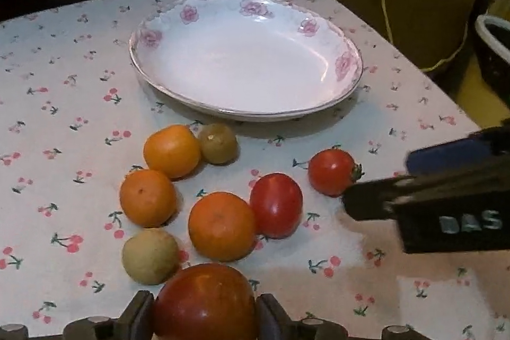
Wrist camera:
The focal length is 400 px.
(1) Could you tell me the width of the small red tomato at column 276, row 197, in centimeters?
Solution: 2.9 cm
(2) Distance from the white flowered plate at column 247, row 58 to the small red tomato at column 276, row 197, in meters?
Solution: 0.167 m
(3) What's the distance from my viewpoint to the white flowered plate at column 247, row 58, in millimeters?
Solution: 321 mm
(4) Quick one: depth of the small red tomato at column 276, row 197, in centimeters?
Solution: 20.9 cm
